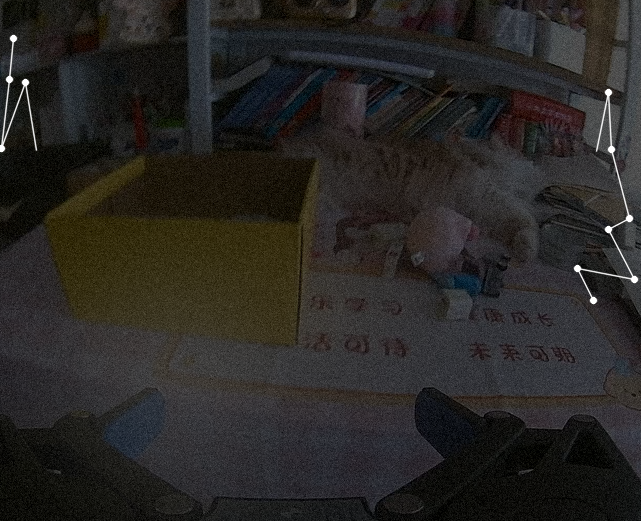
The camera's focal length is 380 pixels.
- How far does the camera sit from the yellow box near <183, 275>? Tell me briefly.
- 0.311m or so.
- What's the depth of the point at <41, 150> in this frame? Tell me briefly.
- It's roughly 0.797m from the lens.
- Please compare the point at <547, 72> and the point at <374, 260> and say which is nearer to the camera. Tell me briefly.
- the point at <374, 260>
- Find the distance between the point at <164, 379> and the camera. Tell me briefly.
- Around 0.292m.
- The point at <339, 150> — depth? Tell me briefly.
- Roughly 0.626m.
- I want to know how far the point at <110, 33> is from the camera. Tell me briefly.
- 0.620m.
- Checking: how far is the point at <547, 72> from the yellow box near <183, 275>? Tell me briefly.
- Close to 0.835m.
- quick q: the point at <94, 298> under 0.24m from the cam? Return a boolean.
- false
